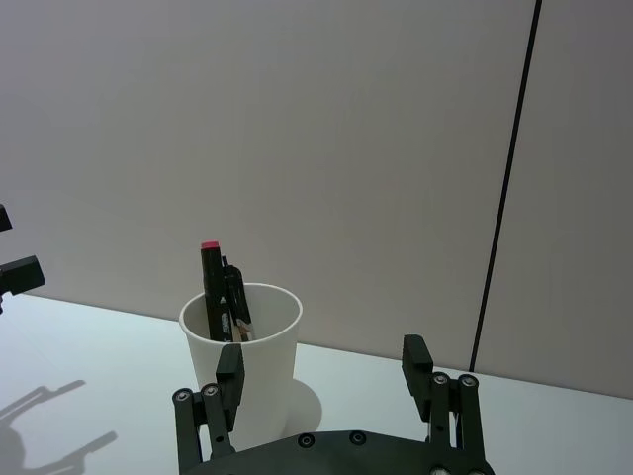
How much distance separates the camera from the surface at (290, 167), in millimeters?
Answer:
373 mm
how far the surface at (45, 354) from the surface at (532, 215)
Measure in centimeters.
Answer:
51.3 cm
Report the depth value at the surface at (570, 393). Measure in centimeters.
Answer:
35.9 cm
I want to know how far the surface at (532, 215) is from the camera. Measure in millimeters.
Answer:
325 mm
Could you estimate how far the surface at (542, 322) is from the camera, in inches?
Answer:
13.9 in
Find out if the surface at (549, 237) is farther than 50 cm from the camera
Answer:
no
